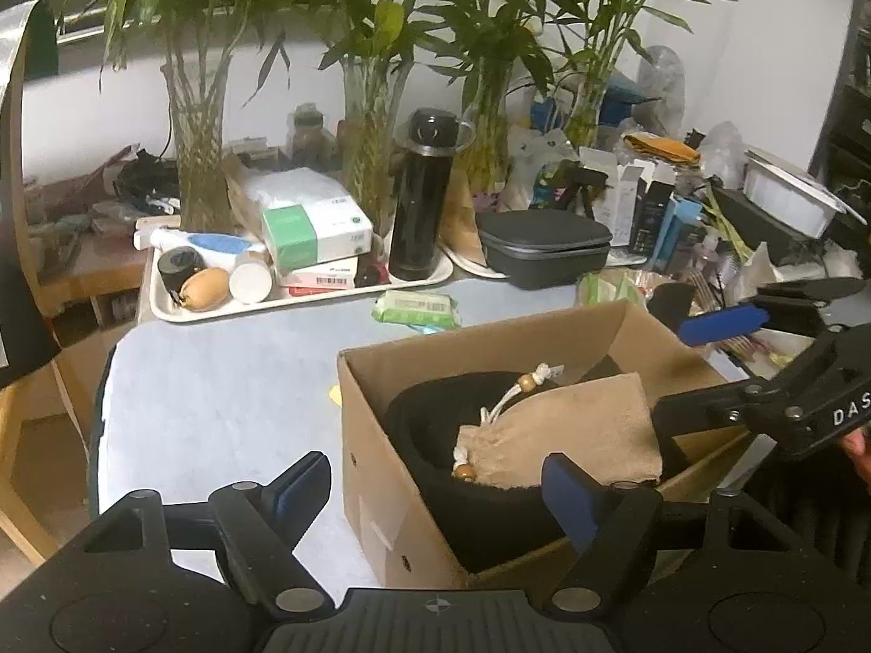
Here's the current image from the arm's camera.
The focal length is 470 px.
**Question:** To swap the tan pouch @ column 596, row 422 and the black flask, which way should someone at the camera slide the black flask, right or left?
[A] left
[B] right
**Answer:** [B]

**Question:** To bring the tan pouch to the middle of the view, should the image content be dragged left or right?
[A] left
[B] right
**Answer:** [A]

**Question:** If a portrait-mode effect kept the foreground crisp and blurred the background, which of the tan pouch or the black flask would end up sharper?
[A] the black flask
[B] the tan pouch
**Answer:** [B]

